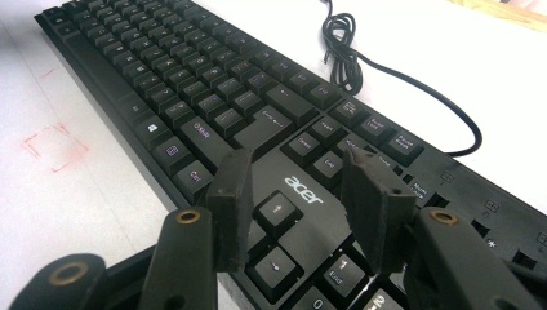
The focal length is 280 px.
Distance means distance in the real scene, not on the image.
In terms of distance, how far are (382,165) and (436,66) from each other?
204 mm

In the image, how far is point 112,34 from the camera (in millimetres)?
245

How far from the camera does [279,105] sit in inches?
7.00

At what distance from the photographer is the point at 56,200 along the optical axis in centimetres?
16.1

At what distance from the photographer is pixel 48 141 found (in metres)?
0.190

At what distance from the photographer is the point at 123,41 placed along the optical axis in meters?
0.236

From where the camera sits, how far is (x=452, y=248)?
2.28 inches

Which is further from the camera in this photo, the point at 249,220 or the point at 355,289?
the point at 355,289

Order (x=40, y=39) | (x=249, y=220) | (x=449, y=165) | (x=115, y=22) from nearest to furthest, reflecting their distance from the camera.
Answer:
(x=249, y=220)
(x=449, y=165)
(x=115, y=22)
(x=40, y=39)

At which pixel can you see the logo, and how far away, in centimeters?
[303, 190], 14.5 centimeters

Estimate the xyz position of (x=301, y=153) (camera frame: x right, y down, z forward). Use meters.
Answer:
(0.015, -0.001, 0.154)

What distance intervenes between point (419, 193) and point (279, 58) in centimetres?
13.4

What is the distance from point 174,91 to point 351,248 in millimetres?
154

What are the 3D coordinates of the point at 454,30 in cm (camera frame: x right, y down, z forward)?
(18.2, -12.4, 27.8)

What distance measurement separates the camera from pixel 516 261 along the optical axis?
12.1 centimetres

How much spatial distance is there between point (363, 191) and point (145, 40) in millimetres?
226

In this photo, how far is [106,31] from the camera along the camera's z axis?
0.796 feet

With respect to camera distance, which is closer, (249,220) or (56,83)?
(249,220)
